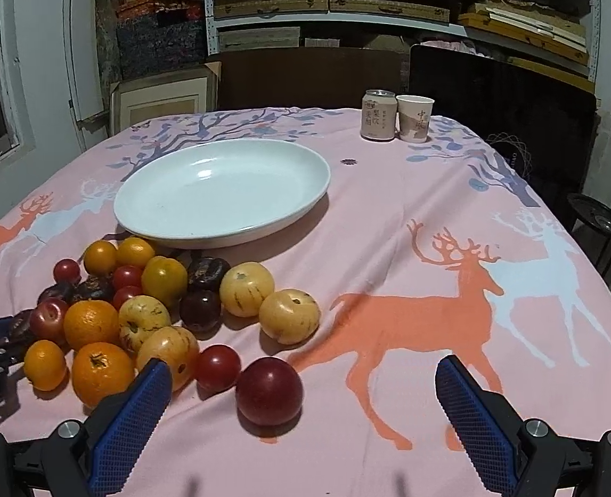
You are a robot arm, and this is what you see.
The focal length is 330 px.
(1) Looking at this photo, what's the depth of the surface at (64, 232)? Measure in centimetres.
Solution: 34.4 cm.
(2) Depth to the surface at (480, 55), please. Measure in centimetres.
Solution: 118.2 cm from the camera.
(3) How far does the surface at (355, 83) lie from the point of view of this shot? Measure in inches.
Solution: Maybe 52.2 in.
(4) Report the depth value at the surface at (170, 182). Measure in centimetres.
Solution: I'd say 41.6 cm.
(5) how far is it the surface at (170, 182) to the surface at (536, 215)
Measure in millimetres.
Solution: Estimated: 486 mm.
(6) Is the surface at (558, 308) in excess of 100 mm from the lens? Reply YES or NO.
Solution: YES
